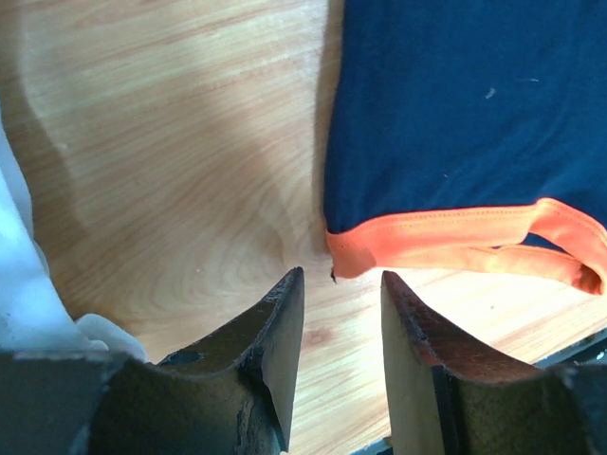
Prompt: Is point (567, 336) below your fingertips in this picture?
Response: Yes.

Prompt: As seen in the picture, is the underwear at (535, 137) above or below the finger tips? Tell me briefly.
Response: In the picture, the underwear at (535, 137) is above the finger tips.

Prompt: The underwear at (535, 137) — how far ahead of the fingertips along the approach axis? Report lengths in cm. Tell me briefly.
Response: The along-axis distance from the fingertips to the underwear at (535, 137) works out to 4.2cm.

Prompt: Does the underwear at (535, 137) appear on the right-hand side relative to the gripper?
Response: yes

